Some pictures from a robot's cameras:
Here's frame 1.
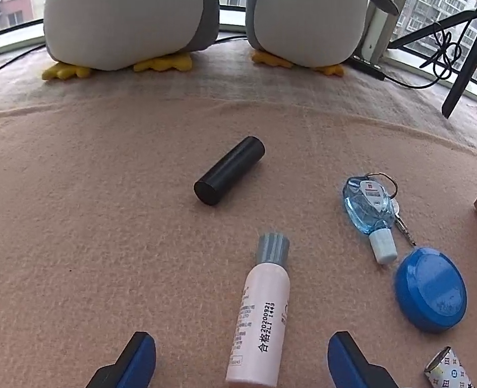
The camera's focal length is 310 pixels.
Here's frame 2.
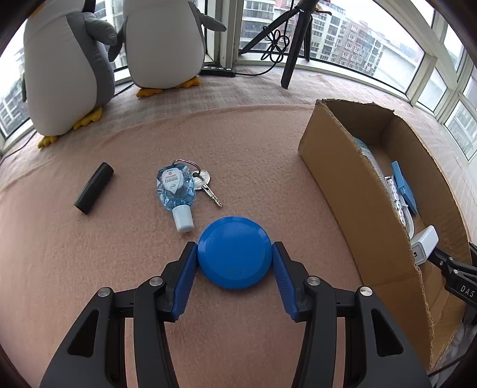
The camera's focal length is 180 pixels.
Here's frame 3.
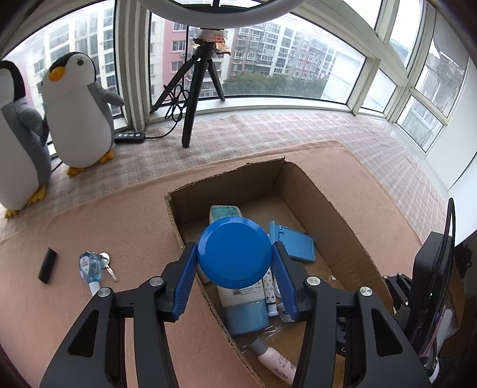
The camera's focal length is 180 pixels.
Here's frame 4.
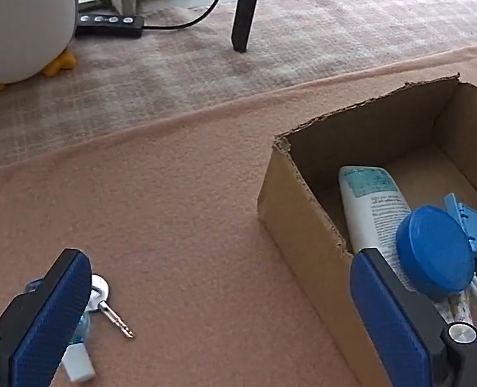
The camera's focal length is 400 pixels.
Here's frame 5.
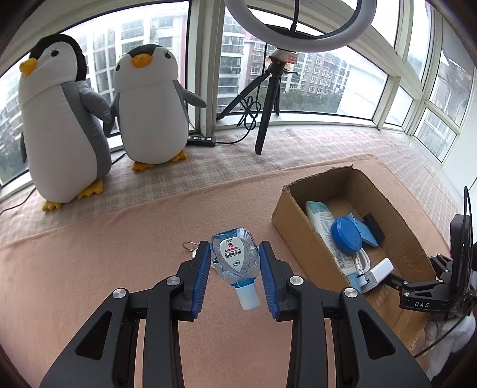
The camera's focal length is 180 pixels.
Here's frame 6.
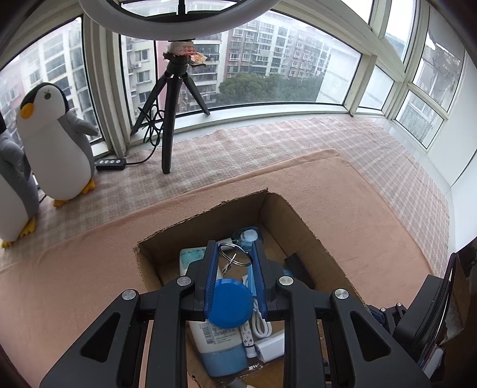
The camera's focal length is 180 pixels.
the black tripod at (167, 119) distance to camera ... 252 millimeters
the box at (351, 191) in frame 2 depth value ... 114 millimeters
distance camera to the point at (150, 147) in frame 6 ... 334 millimeters
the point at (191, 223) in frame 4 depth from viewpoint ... 225 millimeters
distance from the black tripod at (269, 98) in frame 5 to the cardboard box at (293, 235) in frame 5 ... 257 millimeters
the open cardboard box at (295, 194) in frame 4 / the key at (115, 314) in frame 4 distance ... 107 millimeters
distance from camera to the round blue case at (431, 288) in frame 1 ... 136 millimeters
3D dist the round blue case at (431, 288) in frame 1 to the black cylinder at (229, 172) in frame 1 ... 126 millimeters
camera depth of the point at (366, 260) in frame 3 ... 162 millimeters
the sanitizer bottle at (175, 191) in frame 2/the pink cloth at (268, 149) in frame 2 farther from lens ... The pink cloth
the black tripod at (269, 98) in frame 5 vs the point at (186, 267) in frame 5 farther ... The black tripod at (269, 98) in frame 5
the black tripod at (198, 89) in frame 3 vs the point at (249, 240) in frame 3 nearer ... The point at (249, 240) in frame 3
